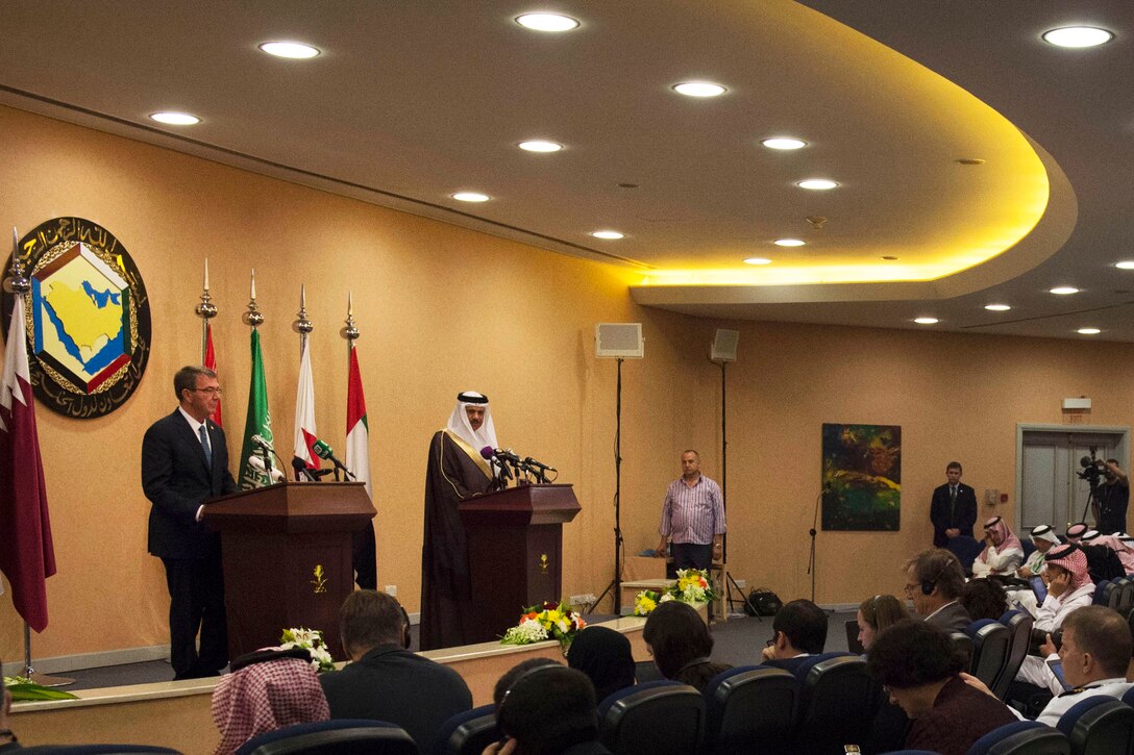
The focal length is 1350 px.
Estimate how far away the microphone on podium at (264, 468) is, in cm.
674.0
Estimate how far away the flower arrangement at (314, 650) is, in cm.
553.1
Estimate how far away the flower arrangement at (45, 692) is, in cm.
481.2
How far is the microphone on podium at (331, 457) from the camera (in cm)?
639.8
